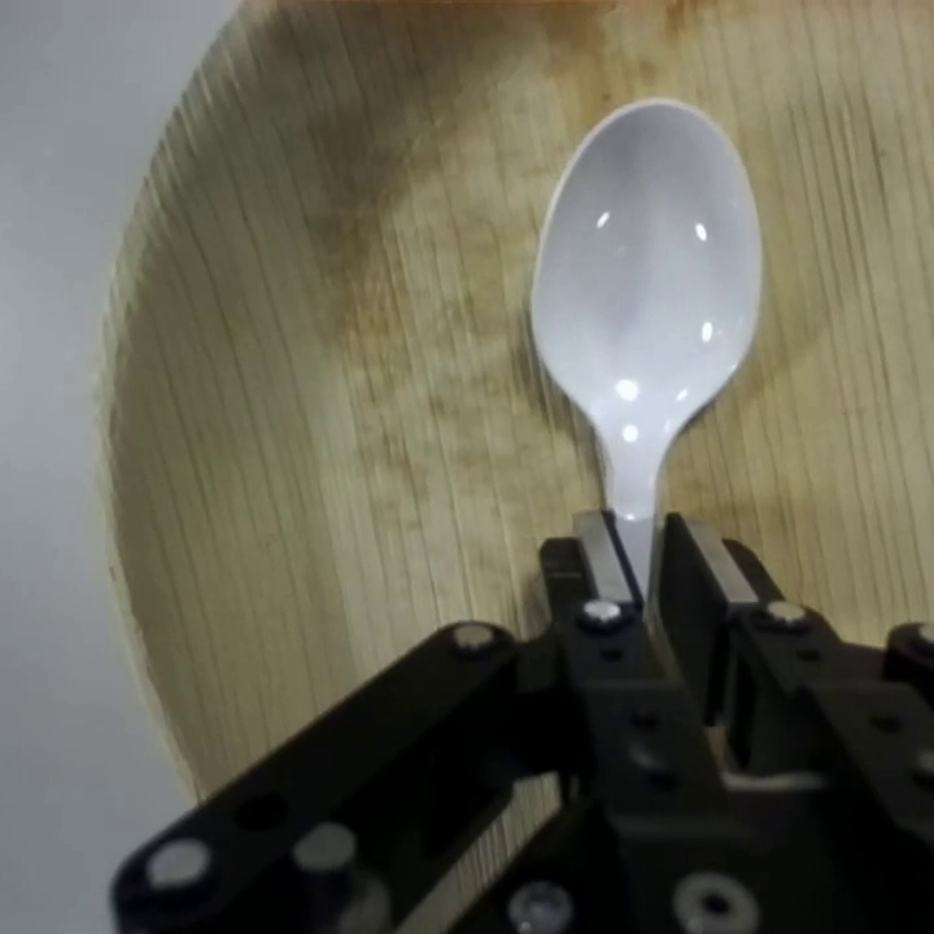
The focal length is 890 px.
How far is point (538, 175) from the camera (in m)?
0.158
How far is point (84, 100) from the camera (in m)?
0.183
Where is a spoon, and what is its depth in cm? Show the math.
Pixel: (649, 254)
Edge pixels: (605, 494), (683, 104)
Apparent span = sqrt((683 - 605)^2 + (494 - 104)^2) = 398 px
Physical span ≈ 7.0 cm
Depth = focal length * physical span / apparent span = 890 * 7.0 / 398 = 15.7 cm
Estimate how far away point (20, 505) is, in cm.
21.0
